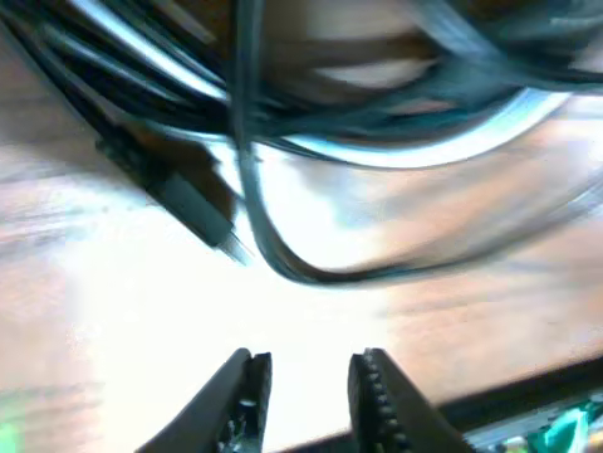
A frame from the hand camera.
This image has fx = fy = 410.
Can you see the dark plug? -> Yes
What's the distance to the surface at (548, 413) from the camera position? No need to be exact. -> Approx. 11 inches
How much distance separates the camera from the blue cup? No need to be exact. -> I can't find the blue cup in this picture.
